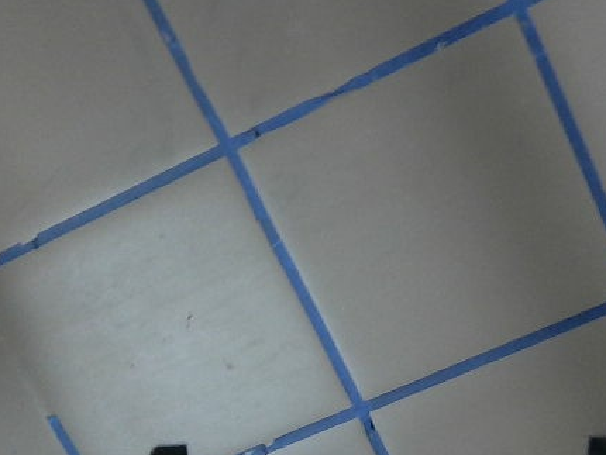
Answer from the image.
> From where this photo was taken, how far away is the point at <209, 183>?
Estimated at 51.3 centimetres.
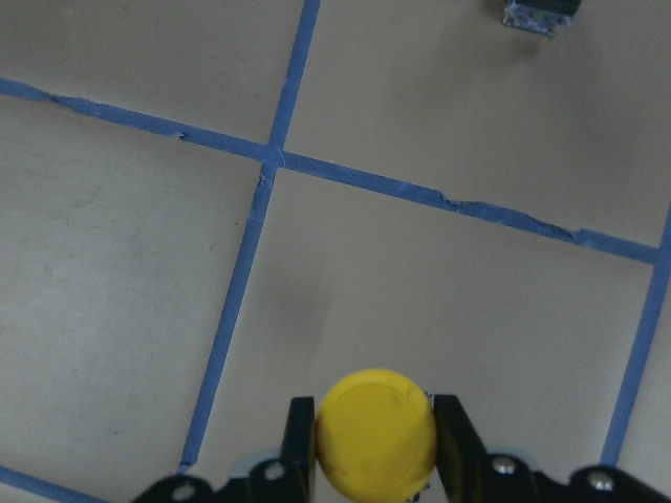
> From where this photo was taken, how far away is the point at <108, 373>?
Estimated at 30.4 centimetres.
